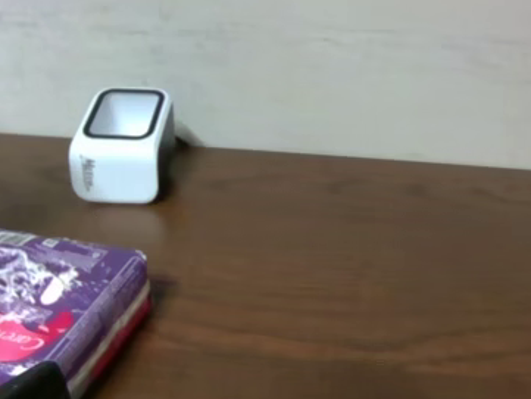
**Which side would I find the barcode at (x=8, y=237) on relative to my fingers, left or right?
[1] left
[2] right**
[1] left

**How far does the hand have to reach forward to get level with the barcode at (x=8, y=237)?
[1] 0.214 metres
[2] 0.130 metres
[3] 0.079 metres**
[1] 0.214 metres

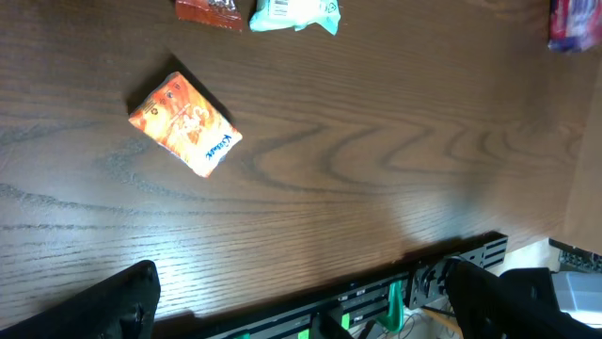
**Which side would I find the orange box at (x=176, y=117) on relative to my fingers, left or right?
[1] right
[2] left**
[2] left

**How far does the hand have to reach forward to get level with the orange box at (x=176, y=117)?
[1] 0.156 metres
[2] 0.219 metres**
[1] 0.156 metres

